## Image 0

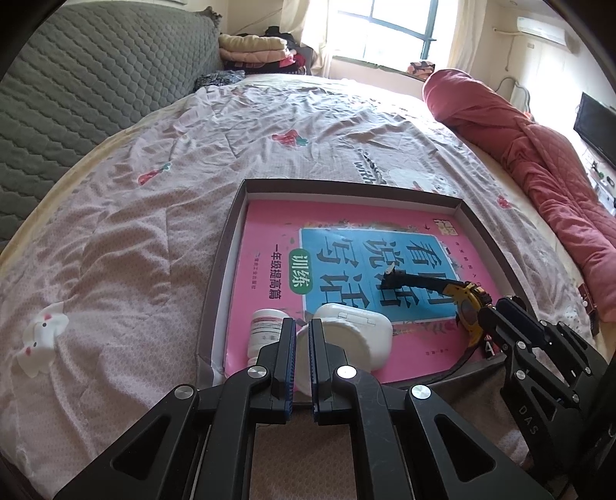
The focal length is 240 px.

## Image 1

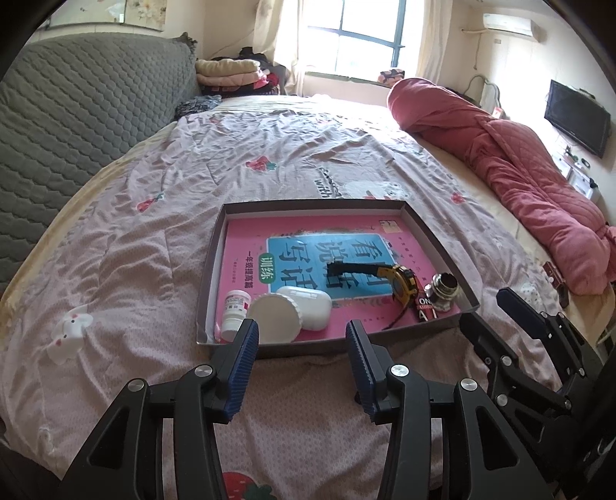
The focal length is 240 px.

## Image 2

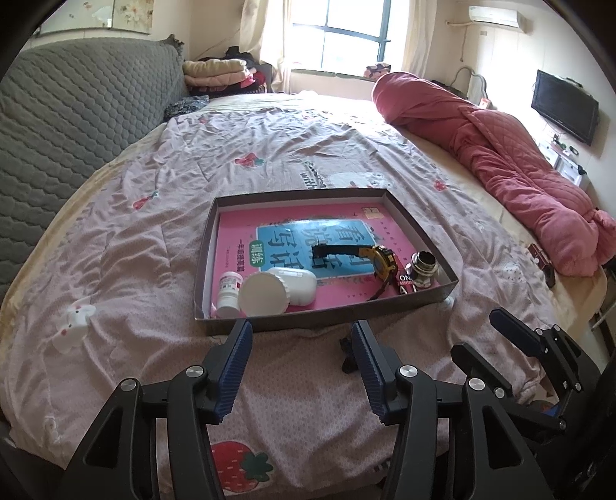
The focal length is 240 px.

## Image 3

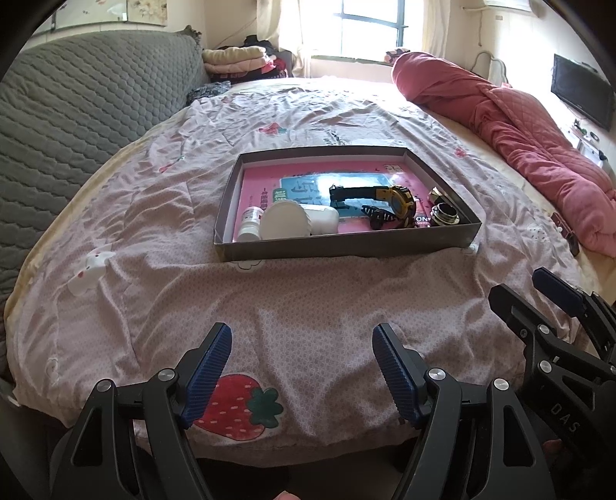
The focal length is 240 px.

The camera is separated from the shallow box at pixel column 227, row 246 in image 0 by twenty centimetres.
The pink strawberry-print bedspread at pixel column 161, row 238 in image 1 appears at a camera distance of thirty-one centimetres.
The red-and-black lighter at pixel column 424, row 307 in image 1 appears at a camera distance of twenty-four centimetres.
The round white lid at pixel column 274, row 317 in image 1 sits twenty centimetres from the camera.
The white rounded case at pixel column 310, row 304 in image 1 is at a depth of twenty-three centimetres.
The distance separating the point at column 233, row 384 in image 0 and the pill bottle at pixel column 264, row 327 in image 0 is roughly eight centimetres.
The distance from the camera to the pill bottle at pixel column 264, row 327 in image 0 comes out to fourteen centimetres.
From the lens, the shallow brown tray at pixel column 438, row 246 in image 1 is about thirty centimetres away.
